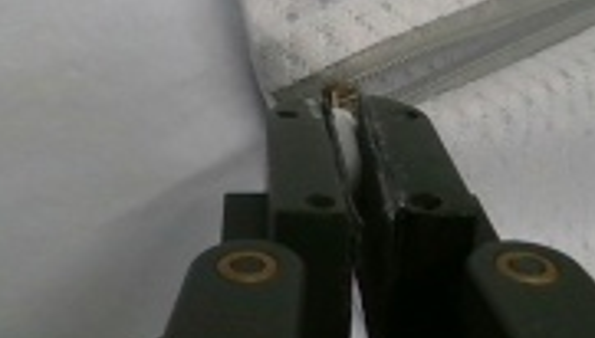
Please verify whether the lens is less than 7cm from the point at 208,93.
no
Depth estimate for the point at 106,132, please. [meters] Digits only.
0.118
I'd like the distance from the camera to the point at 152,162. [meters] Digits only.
0.123
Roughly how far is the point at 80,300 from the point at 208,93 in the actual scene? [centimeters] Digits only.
4.2
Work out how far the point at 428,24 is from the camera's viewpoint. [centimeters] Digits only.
15.3
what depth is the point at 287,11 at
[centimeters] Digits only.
12.6
